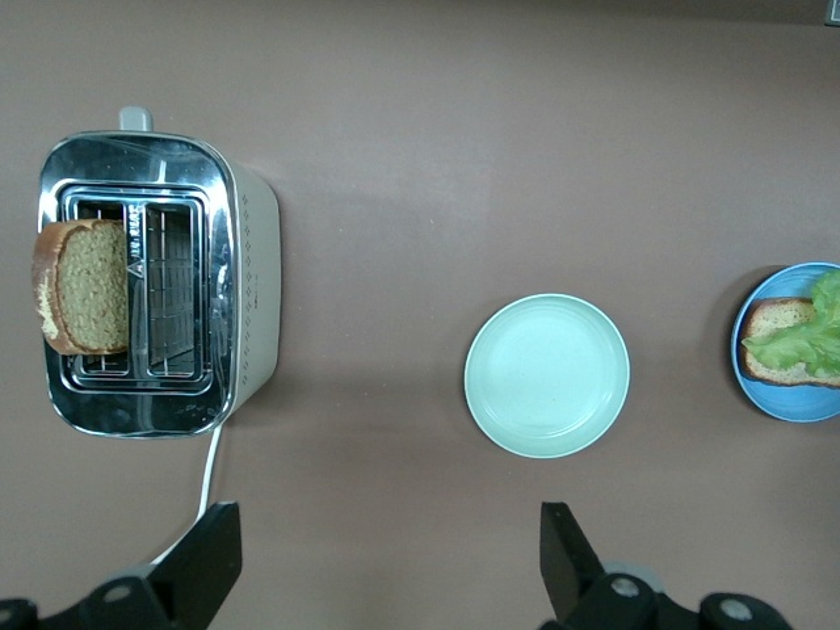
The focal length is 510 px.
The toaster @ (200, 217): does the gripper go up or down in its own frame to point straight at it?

up

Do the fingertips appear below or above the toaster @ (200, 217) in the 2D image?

below

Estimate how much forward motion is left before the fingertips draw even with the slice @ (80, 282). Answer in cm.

22.0

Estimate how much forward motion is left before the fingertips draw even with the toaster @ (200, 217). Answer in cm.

24.7

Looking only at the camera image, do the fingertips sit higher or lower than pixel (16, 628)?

higher

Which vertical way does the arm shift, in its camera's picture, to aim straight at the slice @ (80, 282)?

up

